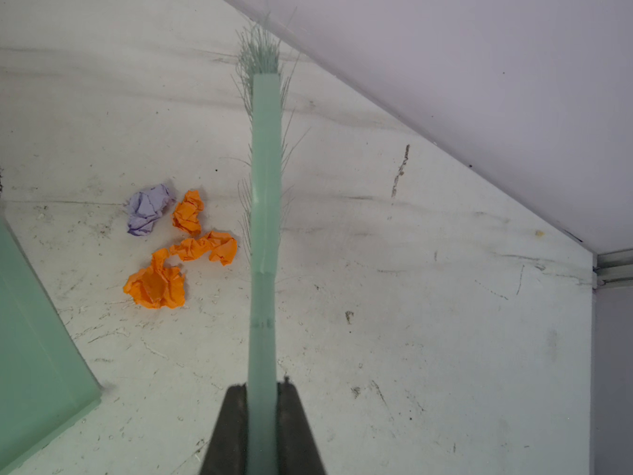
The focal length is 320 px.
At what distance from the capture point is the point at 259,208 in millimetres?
94

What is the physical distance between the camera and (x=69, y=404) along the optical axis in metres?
0.187

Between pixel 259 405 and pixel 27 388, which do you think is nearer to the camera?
pixel 259 405

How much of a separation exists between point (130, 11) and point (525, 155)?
1.492 ft

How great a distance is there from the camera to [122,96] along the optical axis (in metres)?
0.247

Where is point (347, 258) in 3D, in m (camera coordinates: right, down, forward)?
(0.025, 0.017, 0.309)

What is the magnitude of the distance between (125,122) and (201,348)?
0.186 meters

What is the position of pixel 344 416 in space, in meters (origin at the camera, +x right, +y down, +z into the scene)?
(0.019, 0.134, 0.272)

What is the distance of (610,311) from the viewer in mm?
502

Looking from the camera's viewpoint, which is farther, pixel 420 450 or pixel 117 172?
pixel 420 450

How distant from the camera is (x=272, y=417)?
79mm

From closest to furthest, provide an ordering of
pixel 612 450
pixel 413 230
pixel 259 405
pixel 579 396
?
pixel 259 405 < pixel 413 230 < pixel 579 396 < pixel 612 450

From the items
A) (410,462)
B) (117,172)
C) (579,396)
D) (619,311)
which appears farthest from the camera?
(619,311)

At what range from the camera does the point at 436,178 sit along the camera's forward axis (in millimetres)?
387

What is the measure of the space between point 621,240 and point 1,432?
0.656 metres

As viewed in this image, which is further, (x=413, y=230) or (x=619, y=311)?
(x=619, y=311)

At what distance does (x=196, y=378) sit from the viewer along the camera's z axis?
227mm

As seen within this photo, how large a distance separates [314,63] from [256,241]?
1.034ft

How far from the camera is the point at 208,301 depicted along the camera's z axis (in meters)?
0.243

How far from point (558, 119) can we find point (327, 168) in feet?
0.791

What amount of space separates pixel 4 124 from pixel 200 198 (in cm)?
15.9

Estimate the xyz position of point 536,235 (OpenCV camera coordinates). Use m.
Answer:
(0.254, -0.004, 0.434)

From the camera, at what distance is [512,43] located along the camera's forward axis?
0.322 metres
